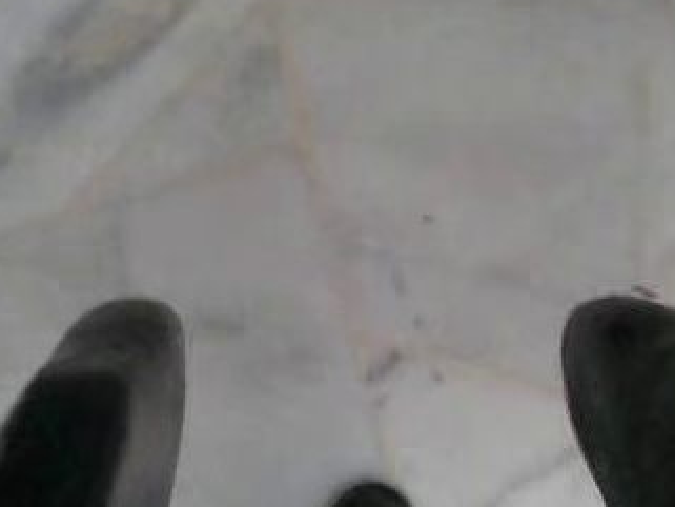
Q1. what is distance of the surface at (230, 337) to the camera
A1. 0.645 m.

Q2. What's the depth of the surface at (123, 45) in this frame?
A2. 0.680 m.

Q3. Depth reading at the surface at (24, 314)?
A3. 0.645 m.

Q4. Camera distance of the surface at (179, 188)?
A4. 0.662 m.

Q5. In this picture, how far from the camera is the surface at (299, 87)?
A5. 0.676 m.

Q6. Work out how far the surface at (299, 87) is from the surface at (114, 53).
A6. 0.154 m.

